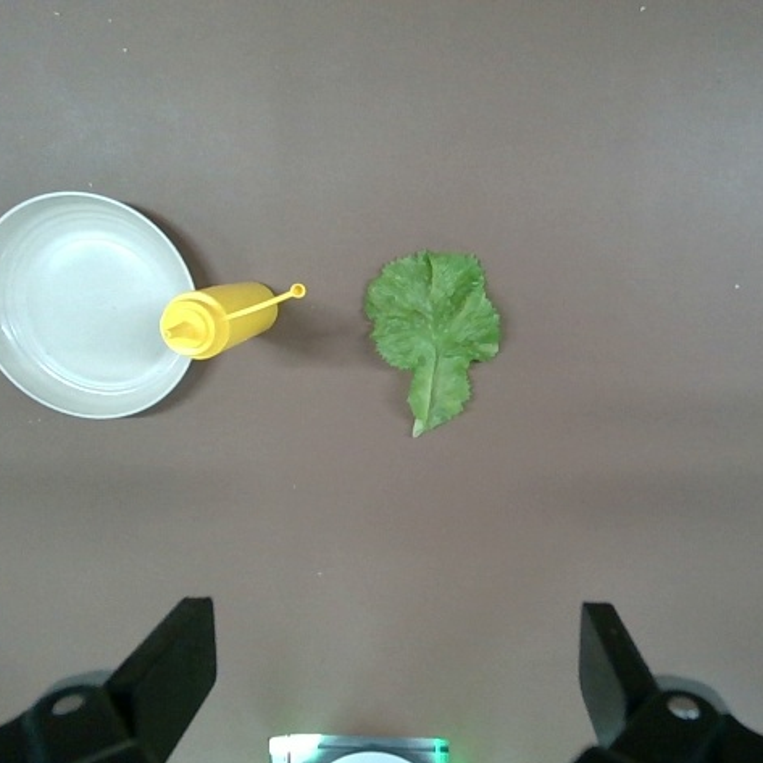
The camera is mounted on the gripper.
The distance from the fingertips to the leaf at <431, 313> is 41.0 centimetres.
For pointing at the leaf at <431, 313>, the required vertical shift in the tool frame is up.
